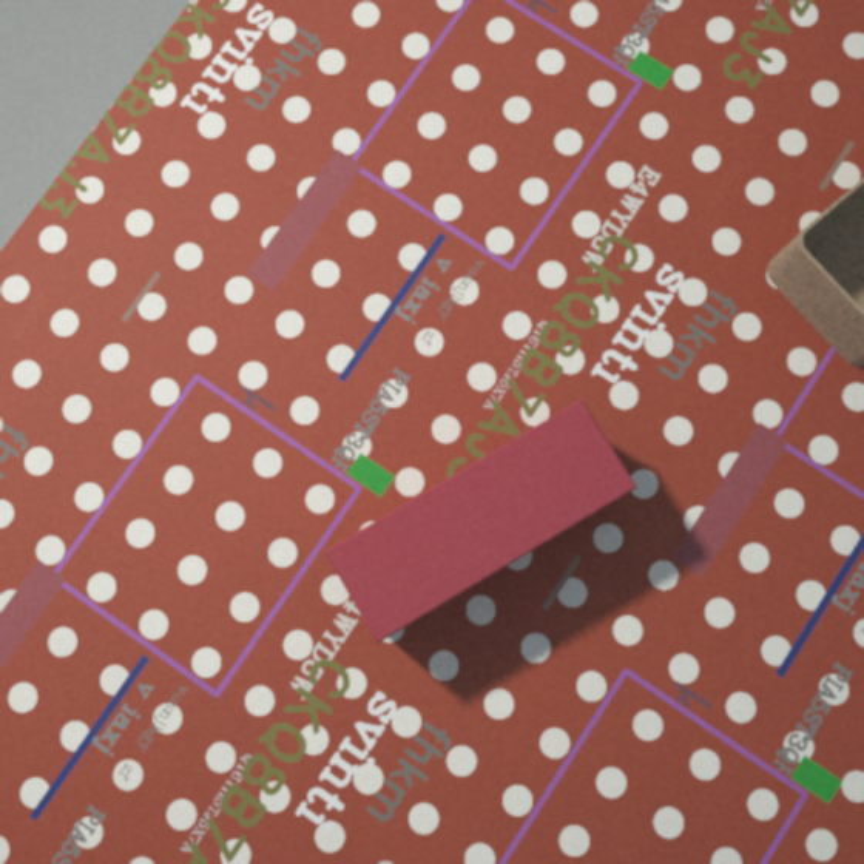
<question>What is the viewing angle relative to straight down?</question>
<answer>8 deg</answer>
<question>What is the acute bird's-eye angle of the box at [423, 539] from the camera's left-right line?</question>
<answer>31 deg</answer>
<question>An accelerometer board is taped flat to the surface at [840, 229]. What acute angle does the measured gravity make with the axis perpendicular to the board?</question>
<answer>0 deg</answer>
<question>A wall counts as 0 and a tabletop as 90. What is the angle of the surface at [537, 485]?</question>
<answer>90 deg</answer>
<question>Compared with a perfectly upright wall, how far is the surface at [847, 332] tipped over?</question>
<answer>0 deg</answer>
